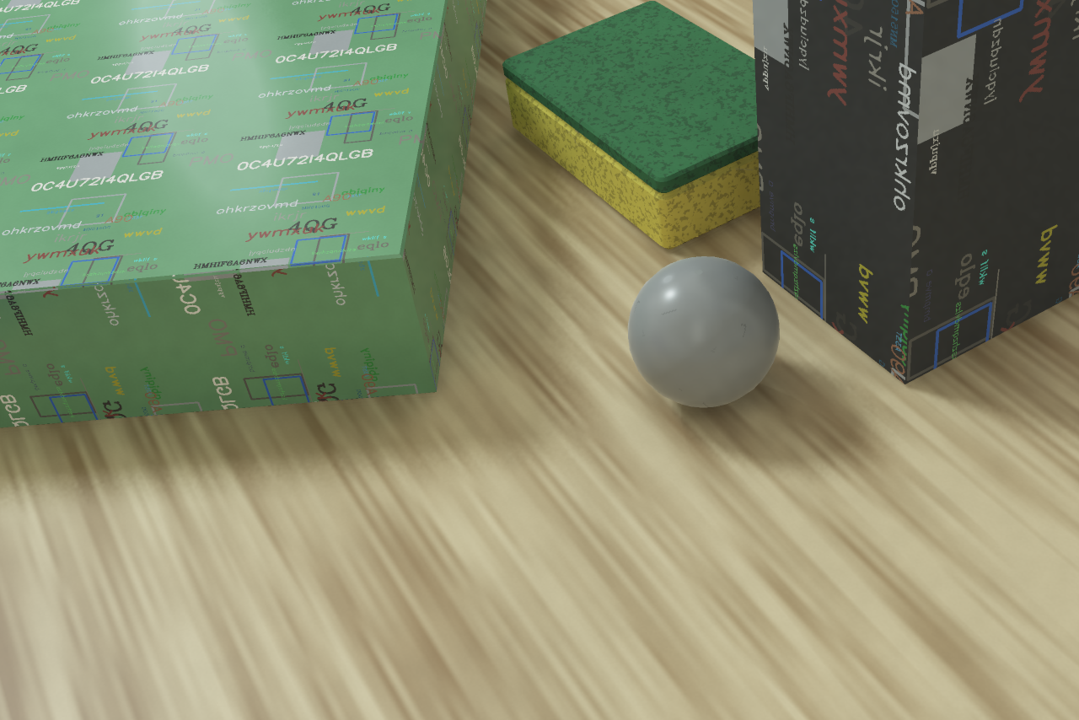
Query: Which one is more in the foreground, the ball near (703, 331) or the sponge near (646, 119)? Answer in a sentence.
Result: For the ball near (703, 331) versus the sponge near (646, 119), closer to the camera is the ball.
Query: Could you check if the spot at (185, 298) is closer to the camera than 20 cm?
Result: Nope
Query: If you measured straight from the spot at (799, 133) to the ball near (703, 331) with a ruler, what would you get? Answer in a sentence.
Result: As the crow flies, the spot at (799, 133) to the ball near (703, 331) is 7 cm.
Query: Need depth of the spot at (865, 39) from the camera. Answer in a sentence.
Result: The spot at (865, 39) is at a depth of 34 cm.
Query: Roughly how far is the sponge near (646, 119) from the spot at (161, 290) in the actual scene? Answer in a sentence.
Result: A straight line from the sponge near (646, 119) to the spot at (161, 290) would be 17 cm long.
